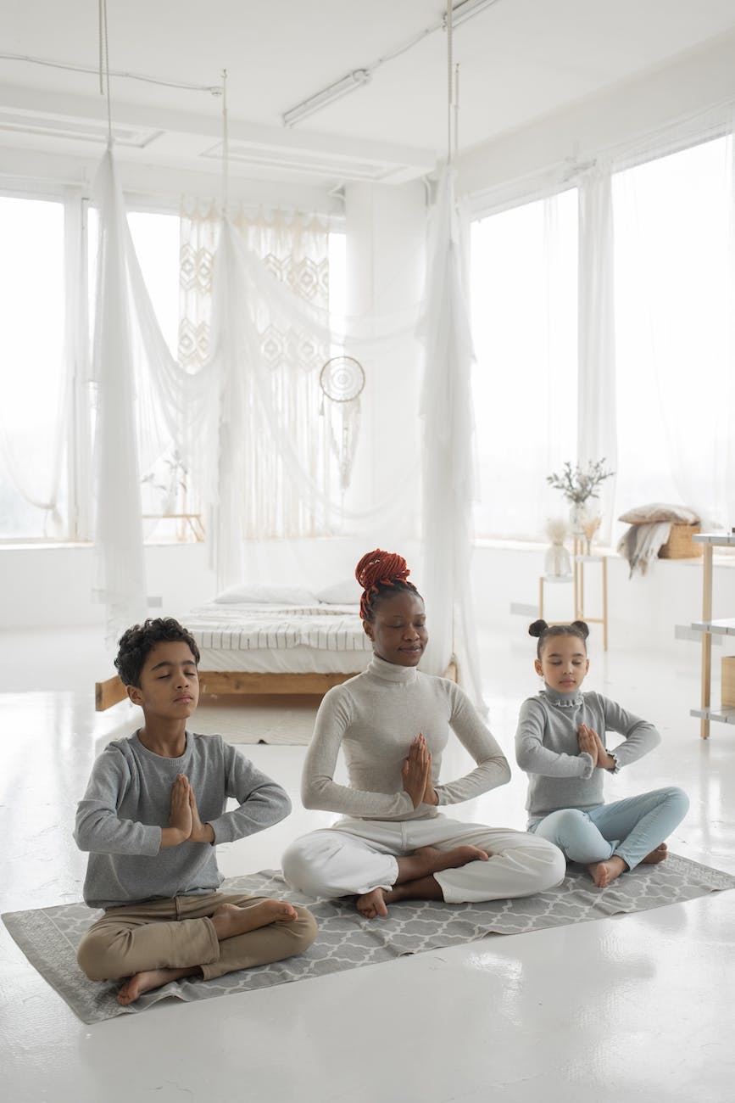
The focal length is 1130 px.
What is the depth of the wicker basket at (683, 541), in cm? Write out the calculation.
Edge pixels: (658, 553), (702, 553)
True size ≈ 24.4 cm
Size in the image = 702 − 658 = 44 px
Distance from the camera = focal length × true size / size in the image = 1130 × 24.4 / 44 = 626.6 cm
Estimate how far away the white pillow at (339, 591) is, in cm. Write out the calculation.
Edge pixels: (317, 593), (361, 593)
True size ≈ 21.8 cm
Size in the image = 361 − 317 = 44 px
Distance from the camera = focal length × true size / size in the image = 1130 × 21.8 / 44 = 559.9 cm
